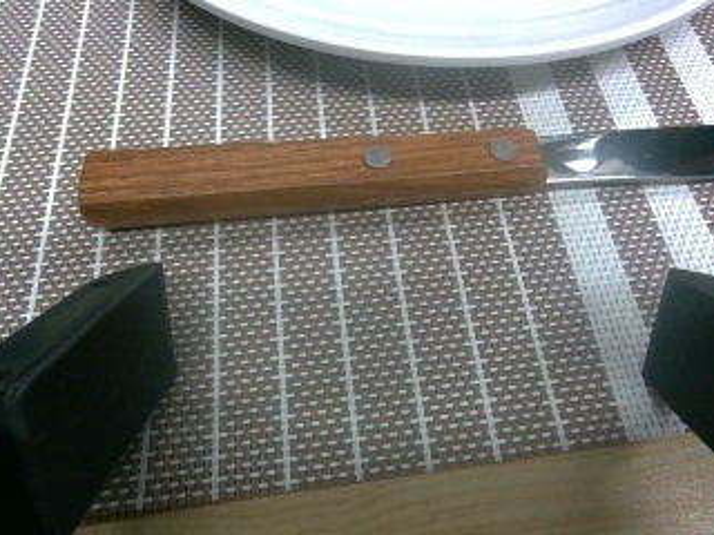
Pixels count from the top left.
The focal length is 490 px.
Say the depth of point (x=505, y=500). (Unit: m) 0.085
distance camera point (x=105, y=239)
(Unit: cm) 10.8
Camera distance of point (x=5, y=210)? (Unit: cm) 11.1
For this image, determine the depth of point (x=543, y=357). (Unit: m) 0.096
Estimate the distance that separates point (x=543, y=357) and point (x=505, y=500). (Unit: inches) 1.1
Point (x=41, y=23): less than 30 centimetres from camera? Yes.
